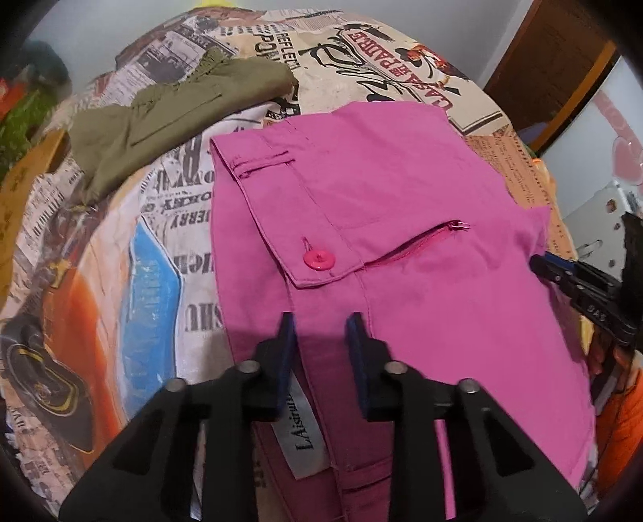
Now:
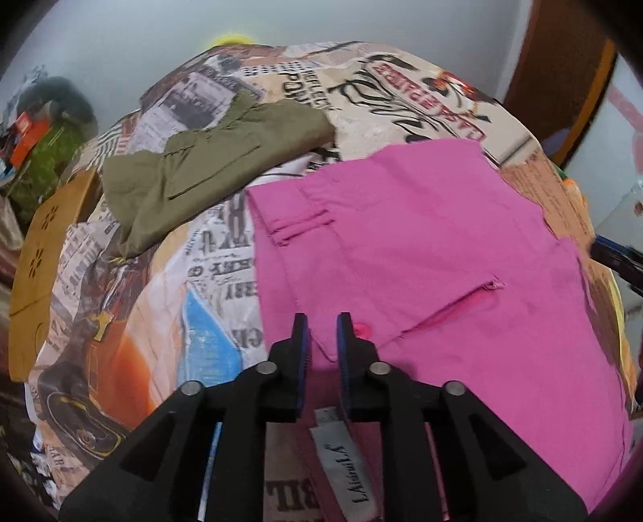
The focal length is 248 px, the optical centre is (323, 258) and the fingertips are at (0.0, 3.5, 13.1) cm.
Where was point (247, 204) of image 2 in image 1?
[203, 146]
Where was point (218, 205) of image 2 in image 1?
[176, 148]
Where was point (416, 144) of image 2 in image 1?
[377, 102]
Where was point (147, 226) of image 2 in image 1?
[108, 172]
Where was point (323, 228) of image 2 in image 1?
[283, 165]
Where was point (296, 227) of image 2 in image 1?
[257, 163]
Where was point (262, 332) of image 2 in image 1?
[203, 257]
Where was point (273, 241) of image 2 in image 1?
[232, 175]
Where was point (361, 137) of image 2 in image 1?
[323, 93]
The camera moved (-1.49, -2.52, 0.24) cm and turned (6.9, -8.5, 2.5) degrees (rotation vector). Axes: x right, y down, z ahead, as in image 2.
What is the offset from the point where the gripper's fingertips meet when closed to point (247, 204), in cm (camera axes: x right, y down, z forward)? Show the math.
Same point in image 1: (203, 146)
Lens distortion: too large to triangulate
Depth by eye ≈ 21.1 cm
Right of the camera ≈ -6.8 cm
Down from the camera ≈ -4.8 cm
From the fingertips = (right, down, depth) - fingertips = (-6.8, -4.8, 21.1) - (0.0, 3.5, 13.1) = (-6.8, -8.3, 8.0) cm
Would closing now pinch that exact spot? no
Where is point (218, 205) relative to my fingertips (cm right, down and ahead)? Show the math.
Same point in image 1: (176, 148)
Lens distortion: too large to triangulate
Depth by eye ≈ 22.3 cm
Right of the camera ≈ -10.2 cm
Down from the camera ≈ -5.2 cm
From the fingertips = (right, down, depth) - fingertips = (-10.2, -5.2, 22.3) - (0.0, 3.5, 13.1) = (-10.2, -8.7, 9.2) cm
Would closing now pinch that exact spot? no
